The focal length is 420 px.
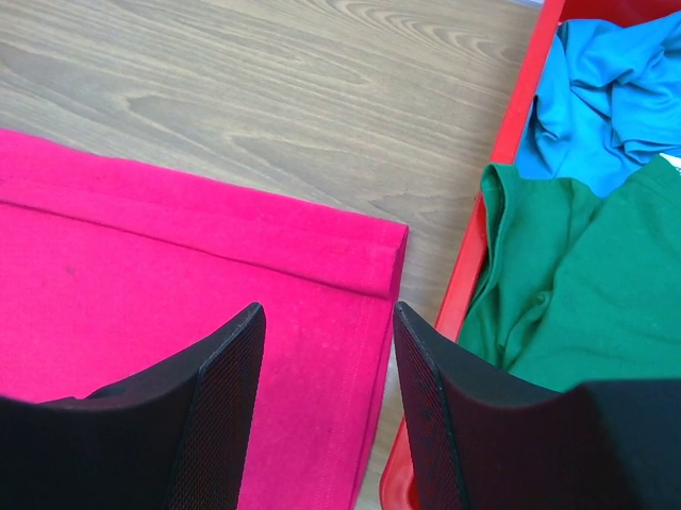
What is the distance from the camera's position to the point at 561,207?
0.914 ft

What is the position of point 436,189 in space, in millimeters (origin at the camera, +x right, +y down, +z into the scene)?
(75, -54, 335)

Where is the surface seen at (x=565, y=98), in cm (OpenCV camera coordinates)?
(16.8, -12.0, 31.2)

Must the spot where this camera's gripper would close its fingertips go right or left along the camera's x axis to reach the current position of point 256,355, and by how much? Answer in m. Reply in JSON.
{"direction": "left", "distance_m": 0.022}

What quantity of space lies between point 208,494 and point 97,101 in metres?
0.397

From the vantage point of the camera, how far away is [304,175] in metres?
0.344

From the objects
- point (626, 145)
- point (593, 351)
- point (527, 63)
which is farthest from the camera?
point (626, 145)

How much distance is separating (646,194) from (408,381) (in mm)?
234

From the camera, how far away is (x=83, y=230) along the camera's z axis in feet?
1.098

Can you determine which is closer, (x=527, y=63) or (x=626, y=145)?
(x=527, y=63)

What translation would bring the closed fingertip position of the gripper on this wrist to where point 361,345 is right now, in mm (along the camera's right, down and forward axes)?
(19, 44, 150)

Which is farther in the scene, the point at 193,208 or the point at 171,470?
the point at 193,208

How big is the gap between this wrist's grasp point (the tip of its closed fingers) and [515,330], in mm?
138

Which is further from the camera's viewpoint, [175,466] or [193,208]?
[193,208]

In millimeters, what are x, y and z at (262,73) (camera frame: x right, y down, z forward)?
(-73, -166, 376)

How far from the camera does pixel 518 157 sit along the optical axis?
0.319 m

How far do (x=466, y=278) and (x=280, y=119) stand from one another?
22.1 centimetres

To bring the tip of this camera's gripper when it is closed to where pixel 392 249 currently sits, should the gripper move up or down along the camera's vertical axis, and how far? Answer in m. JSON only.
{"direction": "up", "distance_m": 0.025}

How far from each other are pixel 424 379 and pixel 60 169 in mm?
373

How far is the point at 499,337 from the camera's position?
241 millimetres

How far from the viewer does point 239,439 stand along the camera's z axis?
11.4cm

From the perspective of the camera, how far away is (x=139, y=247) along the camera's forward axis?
32.8 centimetres

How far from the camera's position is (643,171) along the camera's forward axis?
0.269 metres

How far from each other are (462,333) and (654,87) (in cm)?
25.9

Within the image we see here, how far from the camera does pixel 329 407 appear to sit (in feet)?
0.944

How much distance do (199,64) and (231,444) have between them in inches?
14.67

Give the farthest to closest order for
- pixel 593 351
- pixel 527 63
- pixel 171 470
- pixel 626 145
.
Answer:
pixel 626 145
pixel 527 63
pixel 593 351
pixel 171 470
